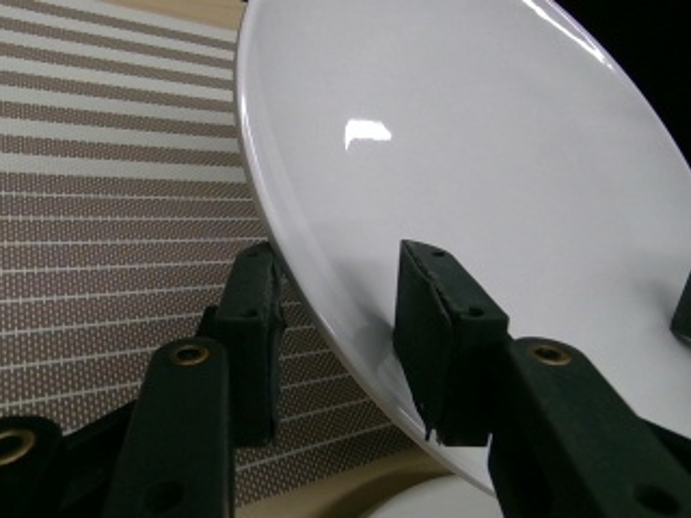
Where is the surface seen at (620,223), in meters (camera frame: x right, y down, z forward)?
(0.105, -0.014, 0.189)

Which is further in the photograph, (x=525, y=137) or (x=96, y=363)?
(x=525, y=137)

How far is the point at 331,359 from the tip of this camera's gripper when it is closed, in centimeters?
10.9

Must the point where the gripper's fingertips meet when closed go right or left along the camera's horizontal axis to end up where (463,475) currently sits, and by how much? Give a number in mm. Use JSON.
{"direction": "right", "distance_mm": 24}

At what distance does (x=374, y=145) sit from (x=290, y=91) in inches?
1.24

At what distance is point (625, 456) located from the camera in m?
0.054

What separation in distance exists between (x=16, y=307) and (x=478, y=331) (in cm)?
16.3

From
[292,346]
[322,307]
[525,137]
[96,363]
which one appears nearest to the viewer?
[322,307]

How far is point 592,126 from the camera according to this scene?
199 millimetres

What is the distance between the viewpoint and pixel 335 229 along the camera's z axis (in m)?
0.117

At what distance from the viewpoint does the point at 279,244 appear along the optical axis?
96mm

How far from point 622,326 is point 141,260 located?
18.6 centimetres

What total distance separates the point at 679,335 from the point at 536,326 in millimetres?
63

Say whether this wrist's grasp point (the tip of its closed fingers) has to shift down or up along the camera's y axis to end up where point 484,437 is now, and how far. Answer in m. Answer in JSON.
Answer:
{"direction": "down", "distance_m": 0.022}

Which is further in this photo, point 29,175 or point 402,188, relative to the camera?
point 29,175

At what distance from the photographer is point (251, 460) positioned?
6.76 inches

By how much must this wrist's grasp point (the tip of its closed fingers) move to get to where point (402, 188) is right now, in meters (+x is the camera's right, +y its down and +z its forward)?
(0.018, -0.029, 0.029)

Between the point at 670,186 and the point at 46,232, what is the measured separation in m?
0.253

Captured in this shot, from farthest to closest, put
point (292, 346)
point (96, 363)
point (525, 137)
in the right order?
point (292, 346) → point (525, 137) → point (96, 363)

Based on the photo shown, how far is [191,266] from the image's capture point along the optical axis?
0.205m

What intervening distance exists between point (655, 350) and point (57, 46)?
309mm

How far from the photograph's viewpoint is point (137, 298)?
18.4 cm

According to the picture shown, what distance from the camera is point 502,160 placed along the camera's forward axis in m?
0.174

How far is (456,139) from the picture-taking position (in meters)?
0.167

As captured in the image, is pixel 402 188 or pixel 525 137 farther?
pixel 525 137

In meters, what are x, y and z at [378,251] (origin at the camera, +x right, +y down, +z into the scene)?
(0.008, -0.002, 0.123)

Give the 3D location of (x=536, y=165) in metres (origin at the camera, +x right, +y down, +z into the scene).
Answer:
(0.070, -0.035, 0.181)
